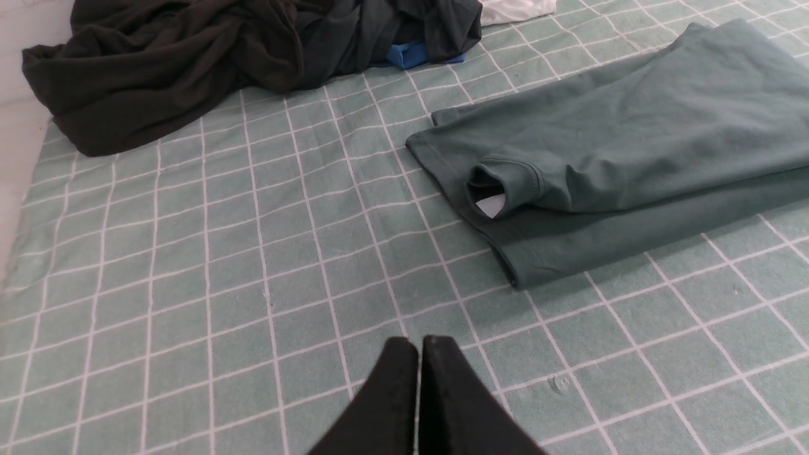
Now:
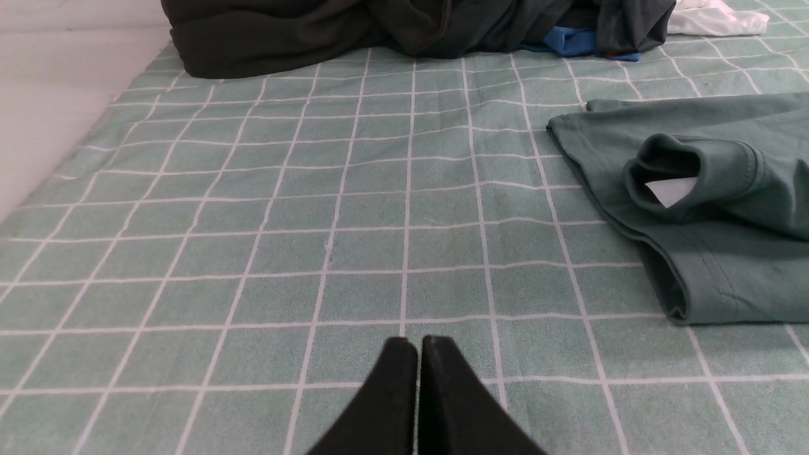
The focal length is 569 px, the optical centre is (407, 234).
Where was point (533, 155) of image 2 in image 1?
[401, 173]
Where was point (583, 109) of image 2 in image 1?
[429, 121]
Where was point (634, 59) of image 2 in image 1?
[461, 60]
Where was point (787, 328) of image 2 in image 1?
[585, 273]
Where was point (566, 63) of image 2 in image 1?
[409, 76]
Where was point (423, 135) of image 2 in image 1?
[312, 174]
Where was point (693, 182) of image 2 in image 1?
[503, 199]
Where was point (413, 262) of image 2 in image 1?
[334, 290]
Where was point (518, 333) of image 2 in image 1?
[419, 325]
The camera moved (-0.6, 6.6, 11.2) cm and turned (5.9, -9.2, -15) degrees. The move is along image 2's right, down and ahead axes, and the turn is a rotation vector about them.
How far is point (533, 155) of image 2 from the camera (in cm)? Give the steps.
Match in image 1: (401, 173)
Lens distortion: small
Without the rotation = (401, 173) rotated by (-5.9, 9.2, 15) degrees = (500, 243)
Parallax in y = 243 − 155 = 88 px
Pixels from centre = 243 − 234 = 9 px
Depth = (focal length × move down − pixels from centre × move ahead) / parallax = (569 × 6.6 − 9 × 11.2) / 88 = (3755.4 − 100.8) / 88 = 3654.6 / 88 = 41.5 cm
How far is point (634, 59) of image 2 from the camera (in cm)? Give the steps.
Match in image 1: (461, 60)
Lens distortion: small
Without the rotation = (461, 60) rotated by (-5.9, 9.2, 15) degrees = (589, 149)
Parallax in y = 149 − 59 = 90 px
Pixels from centre = 149 − 234 = -85 px
Depth = (focal length × move down − pixels from centre × move ahead) / parallax = (569 × 6.6 − (-85) × 11.2) / 90 = (3755.4 − (-952)) / 90 = 4707.4 / 90 = 52.3 cm
